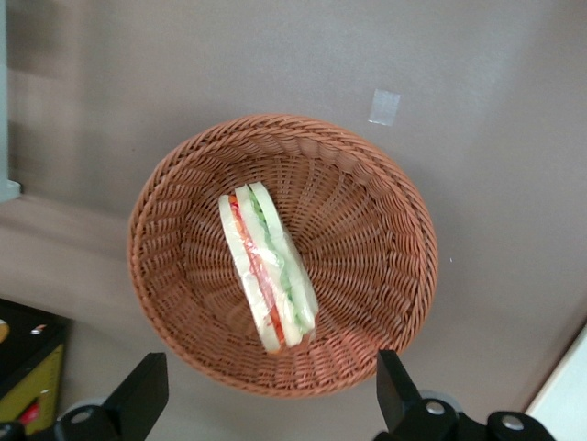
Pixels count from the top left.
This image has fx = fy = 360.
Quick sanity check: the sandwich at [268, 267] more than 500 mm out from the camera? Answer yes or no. no
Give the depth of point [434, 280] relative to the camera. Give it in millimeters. It's roughly 332 mm from the lens.
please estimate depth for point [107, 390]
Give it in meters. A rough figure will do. Maybe 0.47 m.
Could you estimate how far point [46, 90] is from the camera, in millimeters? Roughly 348 mm from the viewpoint.
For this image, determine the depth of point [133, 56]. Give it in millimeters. 334 mm or so.
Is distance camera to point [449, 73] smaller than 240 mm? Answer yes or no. no
